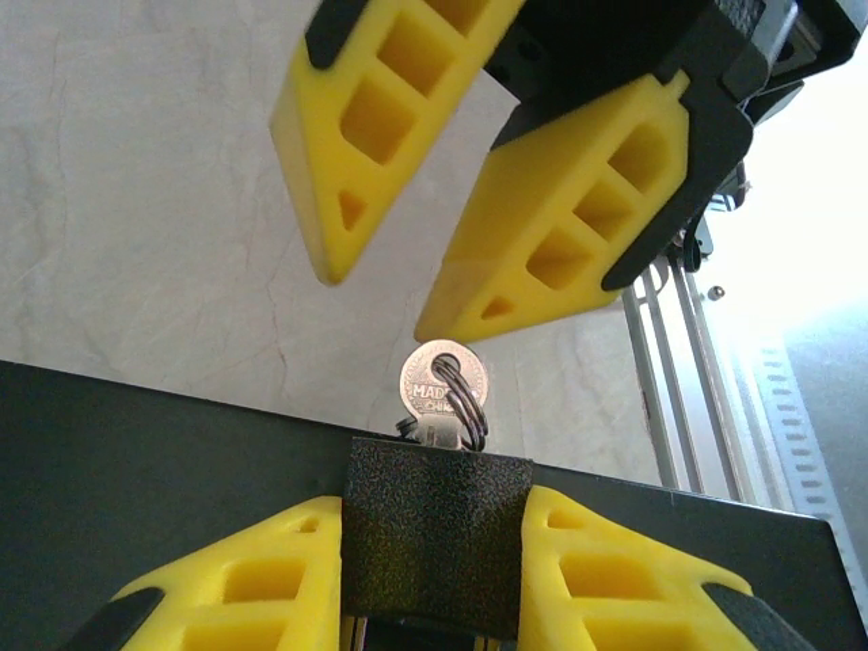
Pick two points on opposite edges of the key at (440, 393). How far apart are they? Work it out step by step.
True size ≈ 1.6 cm
Endpoints: (401, 392), (486, 396)
Size in pixels = sqrt((486 - 401)^2 + (396 - 392)^2) = 85 px
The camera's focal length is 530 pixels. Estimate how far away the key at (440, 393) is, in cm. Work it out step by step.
Distance from the camera = focal length * true size / size in pixels = 530 * 1.6 / 85 = 10.0 cm
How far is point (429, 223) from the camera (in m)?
0.366
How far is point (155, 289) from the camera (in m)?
0.293
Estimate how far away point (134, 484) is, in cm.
9.8
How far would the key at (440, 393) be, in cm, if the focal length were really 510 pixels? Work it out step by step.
Distance from the camera = focal length * true size / size in pixels = 510 * 1.6 / 85 = 9.6 cm
